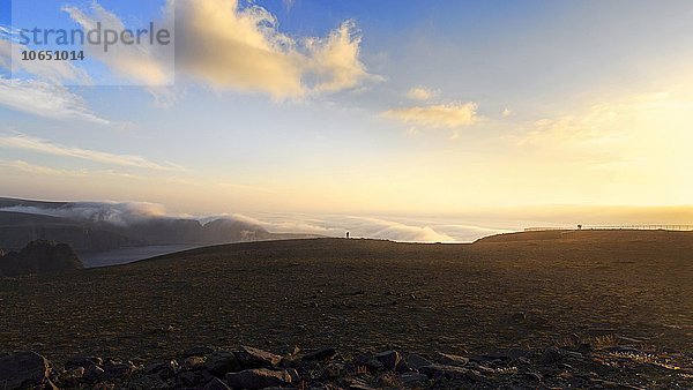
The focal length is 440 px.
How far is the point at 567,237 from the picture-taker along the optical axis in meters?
65.4

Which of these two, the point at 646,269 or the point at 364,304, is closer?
the point at 364,304

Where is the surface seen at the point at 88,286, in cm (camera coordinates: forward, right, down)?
(3053, -1777, 632)

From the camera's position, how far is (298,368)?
35.1ft

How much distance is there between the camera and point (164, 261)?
48.0 meters

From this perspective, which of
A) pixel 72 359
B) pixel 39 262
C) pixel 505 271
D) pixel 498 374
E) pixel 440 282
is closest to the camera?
pixel 498 374

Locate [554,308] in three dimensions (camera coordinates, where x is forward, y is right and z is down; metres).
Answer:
(19.92, 9.37, 5.11)

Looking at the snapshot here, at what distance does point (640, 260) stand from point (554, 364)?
114 feet

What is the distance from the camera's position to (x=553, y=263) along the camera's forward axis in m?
38.4

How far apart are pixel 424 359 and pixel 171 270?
31.6 m

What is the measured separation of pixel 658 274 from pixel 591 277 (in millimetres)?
5676

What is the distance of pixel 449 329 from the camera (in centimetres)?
1648

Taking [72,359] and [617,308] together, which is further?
[617,308]

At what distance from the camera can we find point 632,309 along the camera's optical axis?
19531 mm

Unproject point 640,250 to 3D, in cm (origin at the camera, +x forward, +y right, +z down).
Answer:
(4412, 2925, 557)

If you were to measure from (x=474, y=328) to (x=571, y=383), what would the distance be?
7245mm

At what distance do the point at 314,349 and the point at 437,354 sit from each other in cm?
388

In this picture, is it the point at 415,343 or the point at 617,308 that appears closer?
the point at 415,343

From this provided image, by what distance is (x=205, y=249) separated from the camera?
65.1 metres

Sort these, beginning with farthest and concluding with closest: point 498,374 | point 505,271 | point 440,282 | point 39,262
point 39,262
point 505,271
point 440,282
point 498,374

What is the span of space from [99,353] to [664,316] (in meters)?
21.2

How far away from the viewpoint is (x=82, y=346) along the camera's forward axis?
49.1ft

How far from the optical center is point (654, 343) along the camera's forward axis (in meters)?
13.9
